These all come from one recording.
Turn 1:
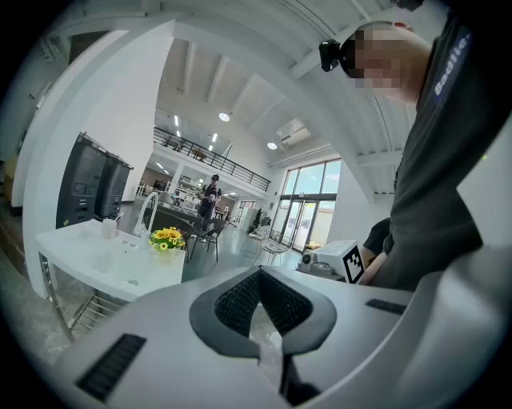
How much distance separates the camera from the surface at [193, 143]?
roughly 5.39m
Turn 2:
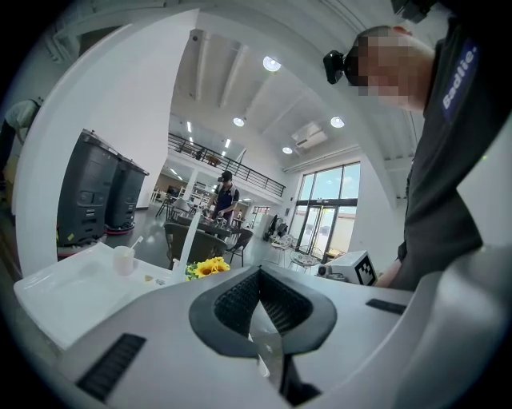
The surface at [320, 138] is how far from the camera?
roughly 4.50m
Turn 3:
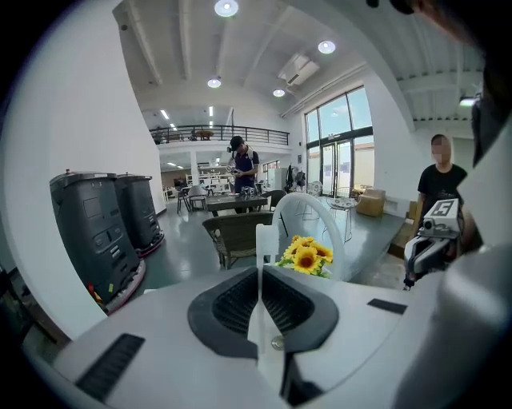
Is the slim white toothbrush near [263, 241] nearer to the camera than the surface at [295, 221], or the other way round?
the slim white toothbrush near [263, 241]
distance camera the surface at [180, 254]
roughly 1.32m
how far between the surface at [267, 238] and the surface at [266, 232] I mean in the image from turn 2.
roughly 0.45m
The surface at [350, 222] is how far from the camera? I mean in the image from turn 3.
roughly 2.19m
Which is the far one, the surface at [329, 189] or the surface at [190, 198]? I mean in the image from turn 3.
the surface at [329, 189]
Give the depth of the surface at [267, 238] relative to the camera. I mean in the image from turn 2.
roughly 6.22m
